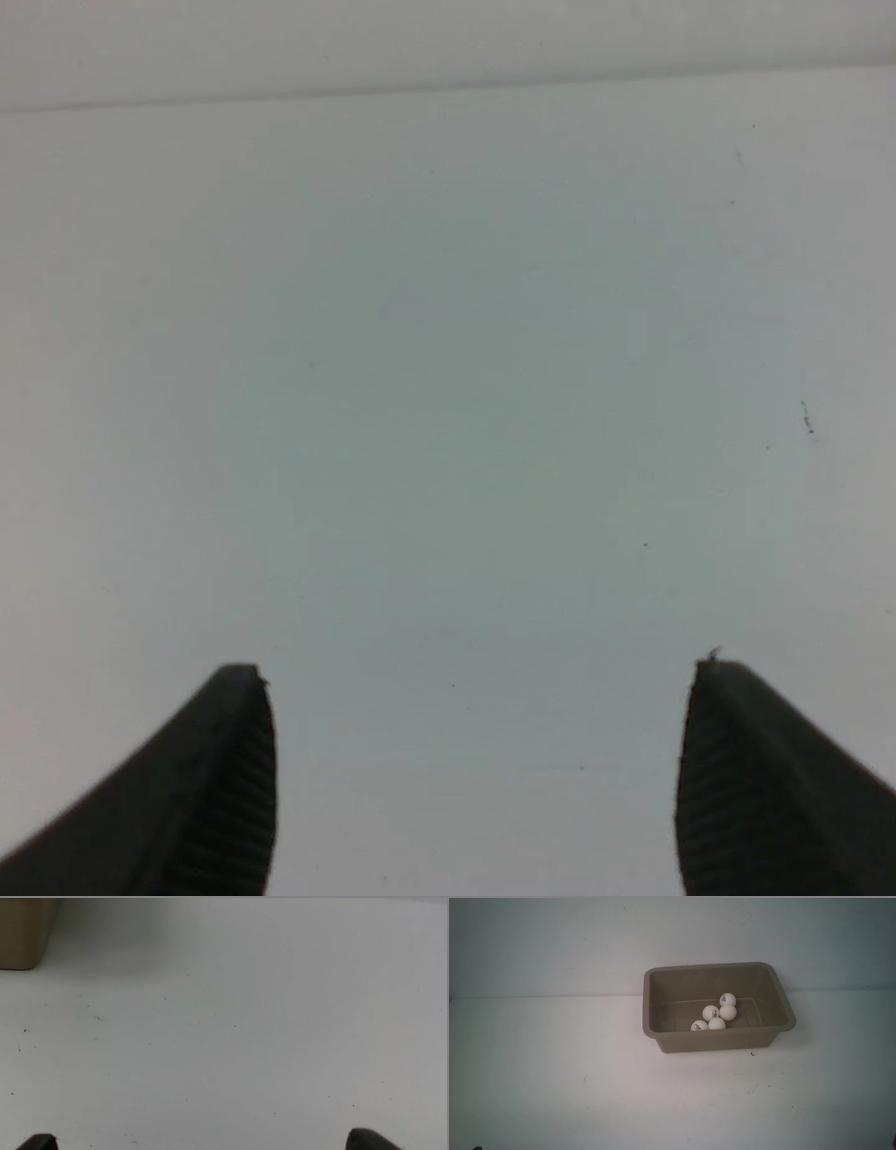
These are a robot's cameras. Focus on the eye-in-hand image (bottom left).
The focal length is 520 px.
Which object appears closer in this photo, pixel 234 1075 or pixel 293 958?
pixel 234 1075

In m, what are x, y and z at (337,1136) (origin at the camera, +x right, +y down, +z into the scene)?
(0.068, 0.067, 0.315)

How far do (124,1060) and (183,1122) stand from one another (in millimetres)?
64

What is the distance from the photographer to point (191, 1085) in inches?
13.00

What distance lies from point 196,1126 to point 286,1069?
3.21 inches

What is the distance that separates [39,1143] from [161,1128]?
0.199 meters

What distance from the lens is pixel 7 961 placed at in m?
0.390

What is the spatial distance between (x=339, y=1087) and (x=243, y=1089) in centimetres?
6.4

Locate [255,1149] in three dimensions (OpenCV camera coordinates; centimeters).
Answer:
(1.8, 7.1, 29.8)

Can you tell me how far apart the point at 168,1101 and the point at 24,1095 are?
8.5cm

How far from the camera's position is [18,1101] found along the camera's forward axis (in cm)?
30.1

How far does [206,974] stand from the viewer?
0.432m

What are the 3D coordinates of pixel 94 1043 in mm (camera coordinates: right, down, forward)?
(-87, 13, 349)

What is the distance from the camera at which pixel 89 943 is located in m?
0.446

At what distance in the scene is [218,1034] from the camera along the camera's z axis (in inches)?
14.76

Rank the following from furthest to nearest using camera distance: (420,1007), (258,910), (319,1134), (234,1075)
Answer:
(258,910)
(420,1007)
(234,1075)
(319,1134)

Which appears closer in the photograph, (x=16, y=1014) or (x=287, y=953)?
(x=16, y=1014)

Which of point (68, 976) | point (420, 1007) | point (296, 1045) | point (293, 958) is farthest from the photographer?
point (293, 958)

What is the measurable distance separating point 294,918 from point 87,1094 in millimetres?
307

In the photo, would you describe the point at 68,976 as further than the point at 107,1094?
Yes

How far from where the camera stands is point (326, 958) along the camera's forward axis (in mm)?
477

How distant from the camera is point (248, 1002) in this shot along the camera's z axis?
0.410m

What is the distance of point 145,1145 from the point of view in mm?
289
